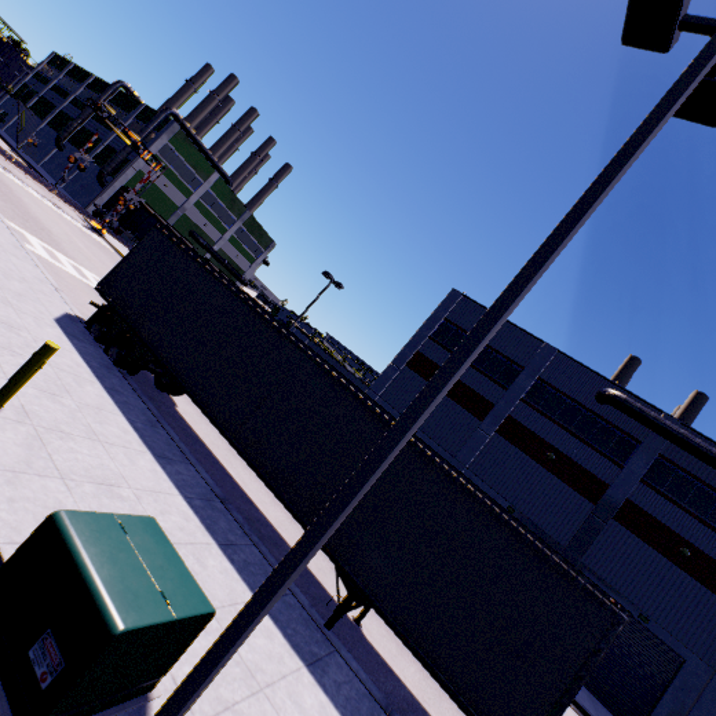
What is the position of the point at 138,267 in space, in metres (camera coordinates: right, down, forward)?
(-6.68, -2.76, 13.65)

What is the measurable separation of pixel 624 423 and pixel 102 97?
71295 millimetres

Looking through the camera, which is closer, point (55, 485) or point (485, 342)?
point (485, 342)

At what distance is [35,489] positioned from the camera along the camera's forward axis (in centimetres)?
591

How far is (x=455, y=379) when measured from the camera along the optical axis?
456 cm

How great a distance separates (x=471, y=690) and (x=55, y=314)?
1317cm

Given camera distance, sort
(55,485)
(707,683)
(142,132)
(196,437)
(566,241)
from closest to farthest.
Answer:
(566,241) < (55,485) < (196,437) < (707,683) < (142,132)

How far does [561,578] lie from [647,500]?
73.3 feet

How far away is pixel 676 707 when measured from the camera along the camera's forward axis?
2127 centimetres

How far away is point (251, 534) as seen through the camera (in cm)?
938

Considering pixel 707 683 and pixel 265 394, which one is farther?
pixel 707 683

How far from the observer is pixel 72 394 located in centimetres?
901

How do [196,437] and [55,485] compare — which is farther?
[196,437]

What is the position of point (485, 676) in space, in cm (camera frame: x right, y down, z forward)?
(203, 505, 706)

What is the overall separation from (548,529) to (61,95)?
8415cm

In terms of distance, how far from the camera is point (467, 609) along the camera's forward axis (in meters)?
7.47

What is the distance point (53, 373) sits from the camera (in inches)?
361

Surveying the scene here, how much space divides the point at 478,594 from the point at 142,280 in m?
12.1

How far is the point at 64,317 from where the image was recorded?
12.8 m

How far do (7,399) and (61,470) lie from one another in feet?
4.58

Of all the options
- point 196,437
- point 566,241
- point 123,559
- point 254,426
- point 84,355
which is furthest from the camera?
point 196,437

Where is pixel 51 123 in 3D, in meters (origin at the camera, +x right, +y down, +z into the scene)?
(-43.59, -33.53, 63.71)

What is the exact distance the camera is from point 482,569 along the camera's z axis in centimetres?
761
